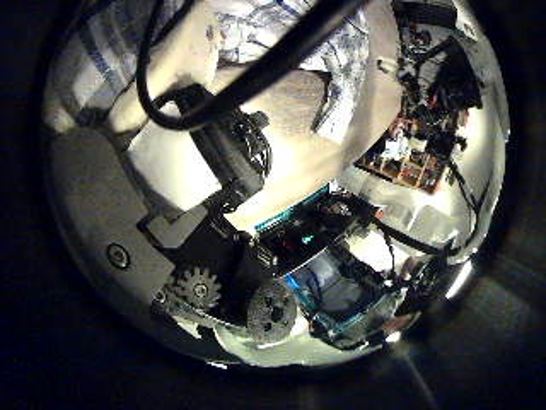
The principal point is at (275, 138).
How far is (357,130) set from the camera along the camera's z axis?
31.3 cm

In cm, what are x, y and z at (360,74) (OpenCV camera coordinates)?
(20.8, -15.5, 25.6)

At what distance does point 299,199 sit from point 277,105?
0.21 metres

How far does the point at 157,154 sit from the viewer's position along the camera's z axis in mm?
117

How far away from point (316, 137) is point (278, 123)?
8.8cm

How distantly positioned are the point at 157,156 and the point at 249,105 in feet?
0.43

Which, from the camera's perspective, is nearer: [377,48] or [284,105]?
[284,105]

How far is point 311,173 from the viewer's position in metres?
0.26

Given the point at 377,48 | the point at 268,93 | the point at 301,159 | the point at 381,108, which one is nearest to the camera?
the point at 268,93

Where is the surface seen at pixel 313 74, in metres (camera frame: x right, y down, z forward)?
(0.062, -0.104, 0.193)

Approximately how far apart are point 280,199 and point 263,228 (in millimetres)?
225

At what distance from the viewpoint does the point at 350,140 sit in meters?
0.31

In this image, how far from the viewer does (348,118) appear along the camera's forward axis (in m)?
0.27

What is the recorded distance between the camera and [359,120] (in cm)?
30.4

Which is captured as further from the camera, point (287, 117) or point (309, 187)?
point (309, 187)

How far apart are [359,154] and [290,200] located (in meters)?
0.27

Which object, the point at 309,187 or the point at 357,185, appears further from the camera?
the point at 357,185

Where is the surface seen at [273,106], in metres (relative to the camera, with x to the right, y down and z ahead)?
(-0.002, -0.044, 0.176)

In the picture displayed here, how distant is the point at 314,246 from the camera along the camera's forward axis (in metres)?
0.34

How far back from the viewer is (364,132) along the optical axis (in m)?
0.34

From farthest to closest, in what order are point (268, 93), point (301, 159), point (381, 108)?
1. point (381, 108)
2. point (301, 159)
3. point (268, 93)

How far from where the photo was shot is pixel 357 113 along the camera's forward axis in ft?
0.96

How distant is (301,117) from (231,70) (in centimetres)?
12.4
